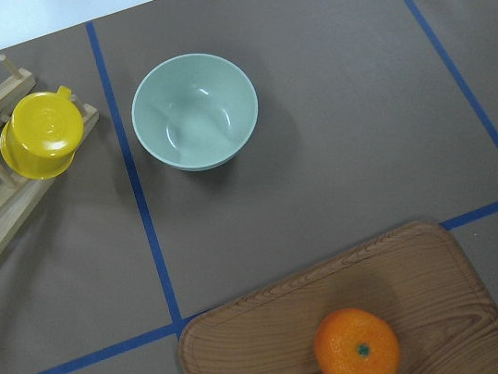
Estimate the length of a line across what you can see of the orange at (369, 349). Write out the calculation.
Real size ≈ 7.0 cm
Edge pixels: (314, 349), (399, 349)
Apparent size = 399 − 314 = 85 px
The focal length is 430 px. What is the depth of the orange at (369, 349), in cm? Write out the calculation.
Depth = focal length × real size / apparent size = 430 × 7.0 / 85 = 35.4 cm
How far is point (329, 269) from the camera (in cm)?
43.5
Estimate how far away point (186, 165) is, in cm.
43.7
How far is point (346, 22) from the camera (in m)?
0.549
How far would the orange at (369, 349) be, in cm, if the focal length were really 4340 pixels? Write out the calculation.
Depth = focal length × real size / apparent size = 4340 × 7.0 / 85 = 357.4 cm
